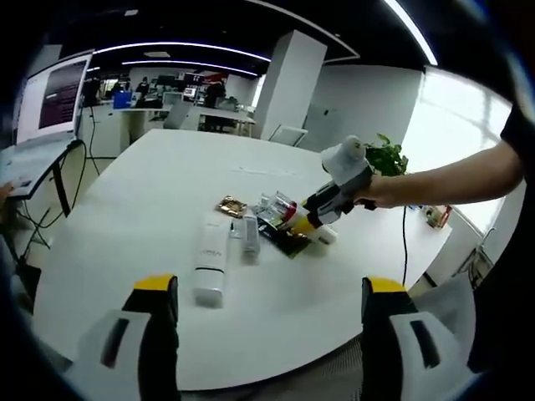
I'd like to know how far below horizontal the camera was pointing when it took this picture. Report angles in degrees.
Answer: 29
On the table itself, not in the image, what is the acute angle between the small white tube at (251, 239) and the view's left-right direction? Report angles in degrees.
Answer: 85
